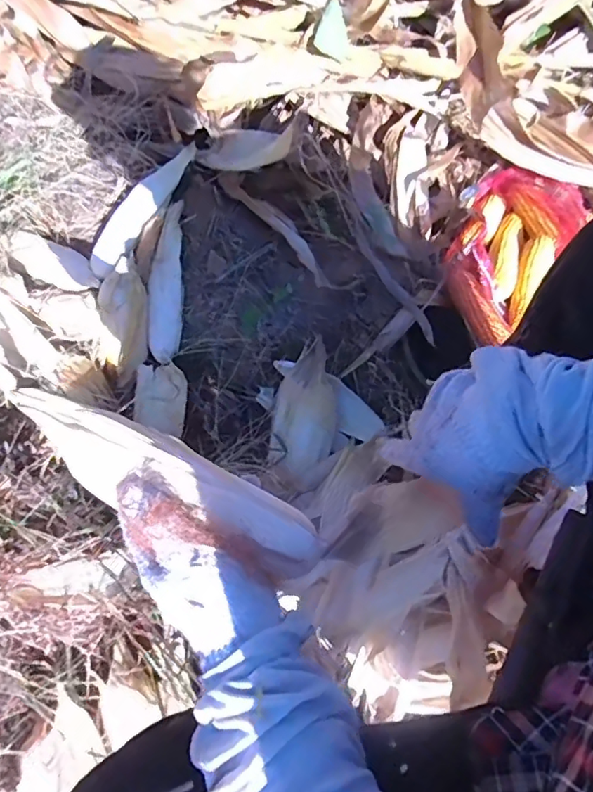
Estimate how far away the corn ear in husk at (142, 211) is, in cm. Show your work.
Edge pixels: (191, 143), (93, 274)
Real span ≈ 26.0 cm
Span in the image = √((191 - 93)² + (274 - 143)²) = 164 px
Focal length ≈ 530 px
Distance = focal length × real span / span in the image = 530 × 26.0 / 164 = 84.0 cm
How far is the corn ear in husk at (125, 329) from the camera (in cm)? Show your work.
Edge pixels: (122, 257), (124, 387)
Real span ≈ 19.9 cm
Span in the image = √((124 - 122)² + (387 - 257)²) = 130 px
Distance = focal length × real span / span in the image = 530 × 19.9 / 130 = 81.1 cm
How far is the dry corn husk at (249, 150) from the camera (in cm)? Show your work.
Edge pixels: (195, 155), (291, 145)
Real span ≈ 16.7 cm
Span in the image = √((291 - 195)² + (155 - 145)²) = 97 px
Distance = focal length × real span / span in the image = 530 × 16.7 / 97 = 91.2 cm
